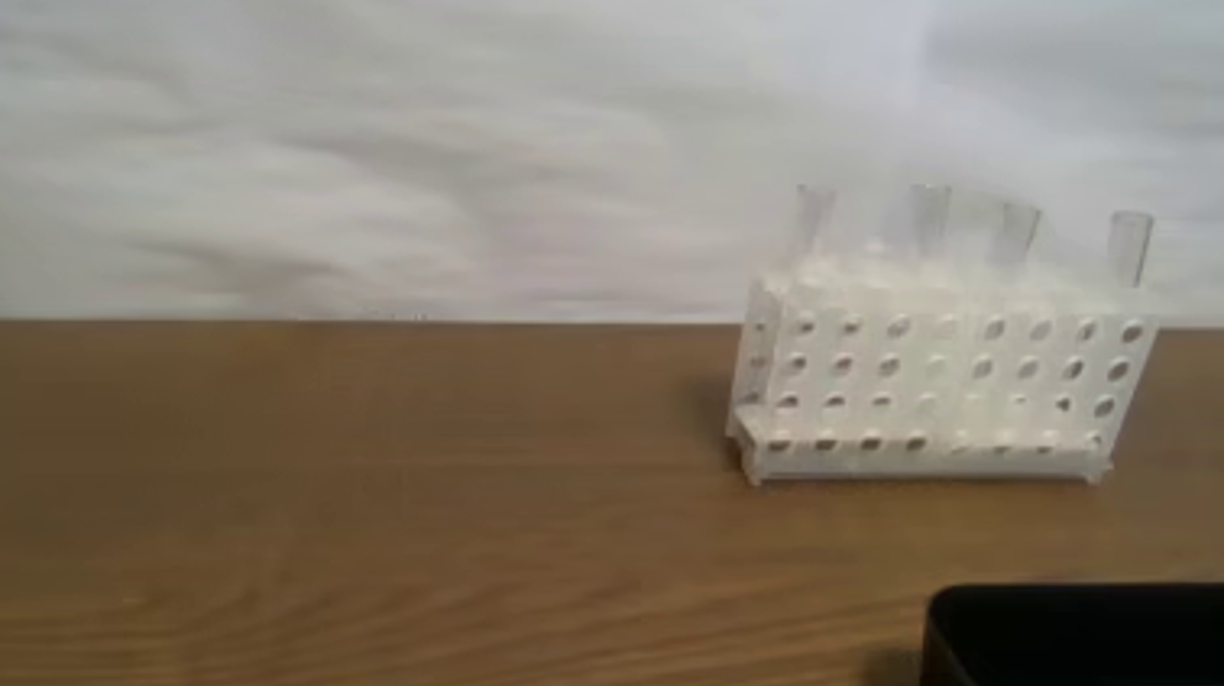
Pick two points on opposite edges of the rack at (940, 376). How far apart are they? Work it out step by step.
Physical size: about 18.2 cm
Edges: (739, 334), (1154, 334)
Size in pixels = 1154 - 739 = 415 px
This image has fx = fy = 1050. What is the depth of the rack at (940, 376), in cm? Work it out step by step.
Depth = focal length * physical size / size in pixels = 1050 * 18.2 / 415 = 46.0 cm
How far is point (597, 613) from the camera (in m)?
0.400
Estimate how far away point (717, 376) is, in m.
0.579
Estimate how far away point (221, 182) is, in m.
0.578
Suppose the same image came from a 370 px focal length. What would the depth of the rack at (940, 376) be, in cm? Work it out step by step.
Depth = focal length * physical size / size in pixels = 370 * 18.2 / 415 = 16.2 cm
